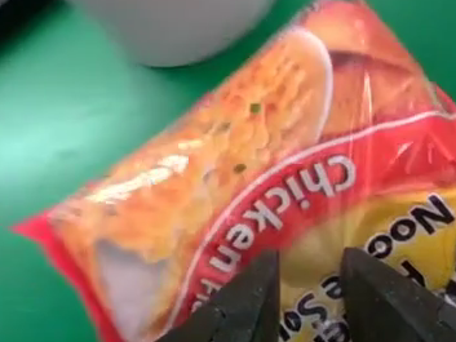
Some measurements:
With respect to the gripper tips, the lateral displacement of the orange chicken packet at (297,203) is 0.004 metres to the left.
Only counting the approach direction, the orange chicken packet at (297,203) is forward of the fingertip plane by 0.006 metres.
